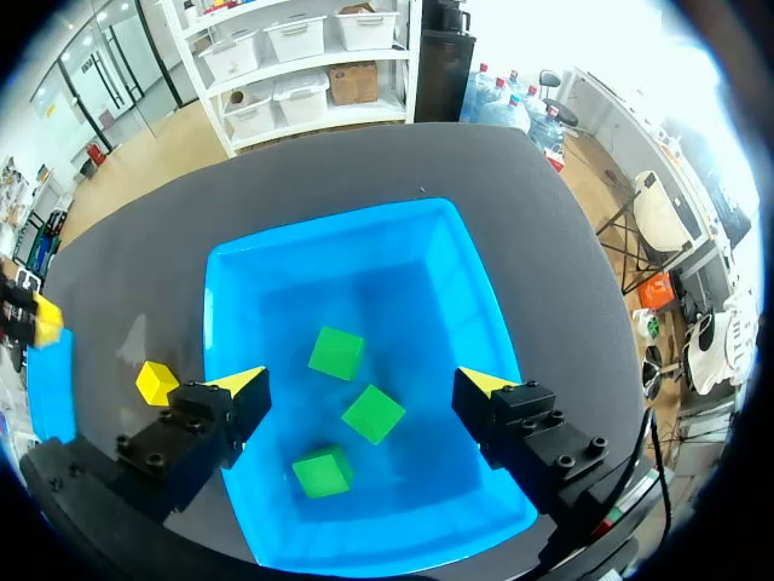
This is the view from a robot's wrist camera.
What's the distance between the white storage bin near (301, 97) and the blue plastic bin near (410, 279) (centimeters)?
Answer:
131.1
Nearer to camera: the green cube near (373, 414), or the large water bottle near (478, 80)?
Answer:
green cube
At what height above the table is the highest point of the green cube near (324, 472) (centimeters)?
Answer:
3.9
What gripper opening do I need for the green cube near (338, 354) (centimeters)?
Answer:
3.2
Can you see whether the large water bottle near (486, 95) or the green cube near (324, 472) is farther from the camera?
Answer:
large water bottle
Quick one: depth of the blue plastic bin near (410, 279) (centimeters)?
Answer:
20.9
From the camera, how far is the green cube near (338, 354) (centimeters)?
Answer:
15.8
